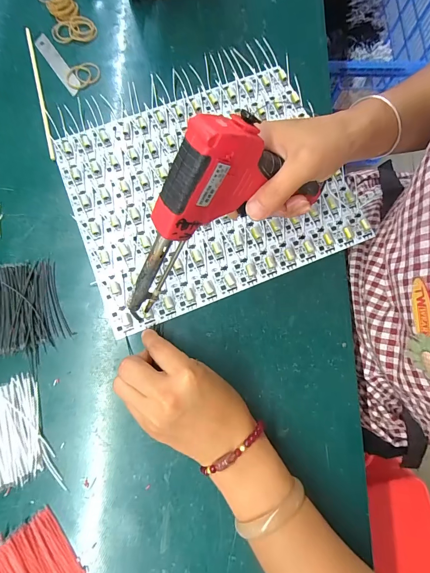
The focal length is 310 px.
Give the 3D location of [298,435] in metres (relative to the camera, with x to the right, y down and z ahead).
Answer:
(0.077, 0.138, 0.290)

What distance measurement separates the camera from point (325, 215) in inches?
13.48

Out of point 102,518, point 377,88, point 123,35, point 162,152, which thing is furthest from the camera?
point 377,88

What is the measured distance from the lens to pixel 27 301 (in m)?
0.316

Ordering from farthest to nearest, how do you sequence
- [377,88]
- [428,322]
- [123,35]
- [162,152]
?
[377,88]
[123,35]
[162,152]
[428,322]

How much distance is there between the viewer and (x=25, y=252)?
33.1cm

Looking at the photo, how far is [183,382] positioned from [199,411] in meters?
0.026

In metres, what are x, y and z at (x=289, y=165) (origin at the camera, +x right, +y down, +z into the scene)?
(0.054, -0.088, 0.227)

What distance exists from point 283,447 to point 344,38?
1371 mm

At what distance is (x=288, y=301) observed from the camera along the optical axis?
1.059 feet

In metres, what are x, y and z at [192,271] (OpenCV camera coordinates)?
(-0.023, -0.015, 0.329)

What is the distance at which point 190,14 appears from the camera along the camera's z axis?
1.367 ft

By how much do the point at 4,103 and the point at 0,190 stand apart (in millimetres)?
114

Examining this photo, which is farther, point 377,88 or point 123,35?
point 377,88

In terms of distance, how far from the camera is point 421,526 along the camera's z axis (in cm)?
63.7

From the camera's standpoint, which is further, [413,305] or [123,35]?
[123,35]

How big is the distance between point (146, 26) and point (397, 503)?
97.4 cm

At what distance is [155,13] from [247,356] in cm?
46.0

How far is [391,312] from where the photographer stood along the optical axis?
28.3 cm

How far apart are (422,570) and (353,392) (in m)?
0.594

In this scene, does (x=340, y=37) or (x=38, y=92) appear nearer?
(x=38, y=92)

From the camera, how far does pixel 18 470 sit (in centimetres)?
27.9

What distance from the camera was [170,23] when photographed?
41.6 centimetres
